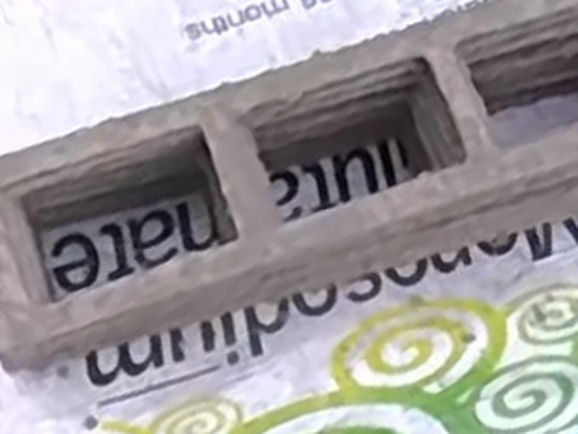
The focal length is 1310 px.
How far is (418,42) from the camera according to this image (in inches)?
25.29

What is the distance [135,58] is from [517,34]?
23.8 cm

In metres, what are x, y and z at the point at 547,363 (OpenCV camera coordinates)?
(0.141, 0.080, 0.717)

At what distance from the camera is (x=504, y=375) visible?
713 mm

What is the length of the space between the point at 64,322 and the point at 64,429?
0.401 feet

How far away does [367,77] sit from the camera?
652mm

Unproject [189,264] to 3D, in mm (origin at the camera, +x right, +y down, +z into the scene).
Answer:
(-46, 22, 606)

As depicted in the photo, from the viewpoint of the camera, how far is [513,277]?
0.737 metres

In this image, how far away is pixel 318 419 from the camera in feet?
2.318

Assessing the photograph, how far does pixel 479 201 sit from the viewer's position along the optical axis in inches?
25.48

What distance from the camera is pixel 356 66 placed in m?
0.646

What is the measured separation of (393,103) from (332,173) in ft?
0.266

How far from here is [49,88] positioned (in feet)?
2.561

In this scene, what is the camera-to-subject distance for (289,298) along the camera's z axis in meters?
0.731

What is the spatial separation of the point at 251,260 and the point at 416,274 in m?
0.159

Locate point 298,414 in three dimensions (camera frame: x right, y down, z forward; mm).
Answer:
(5, 107, 707)

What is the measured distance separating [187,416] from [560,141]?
0.245 m
